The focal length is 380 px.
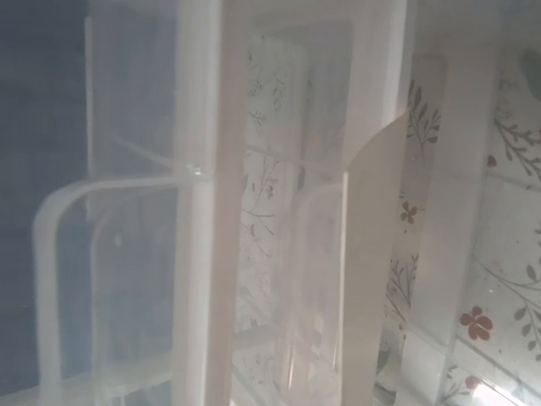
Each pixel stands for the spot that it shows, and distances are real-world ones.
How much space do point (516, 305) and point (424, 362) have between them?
68mm

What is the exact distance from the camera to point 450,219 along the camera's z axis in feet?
0.614

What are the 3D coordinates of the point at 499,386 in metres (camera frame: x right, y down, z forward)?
(0.109, 0.082, 0.164)

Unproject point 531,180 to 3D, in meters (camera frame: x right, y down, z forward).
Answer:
(0.115, -0.009, 0.151)

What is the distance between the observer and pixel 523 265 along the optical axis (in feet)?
0.504

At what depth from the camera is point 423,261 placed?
20.3cm

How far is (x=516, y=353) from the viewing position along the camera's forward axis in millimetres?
157

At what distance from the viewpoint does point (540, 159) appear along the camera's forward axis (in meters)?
0.147

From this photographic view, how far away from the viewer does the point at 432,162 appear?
0.197m

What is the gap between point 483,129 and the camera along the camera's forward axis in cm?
17.0

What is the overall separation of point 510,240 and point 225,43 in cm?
14.6

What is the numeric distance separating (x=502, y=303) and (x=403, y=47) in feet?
0.390

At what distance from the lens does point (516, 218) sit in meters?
0.156

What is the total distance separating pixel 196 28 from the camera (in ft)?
0.316

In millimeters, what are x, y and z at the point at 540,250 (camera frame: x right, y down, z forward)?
(117, 19, 147)

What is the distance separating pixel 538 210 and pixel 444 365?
0.307 ft
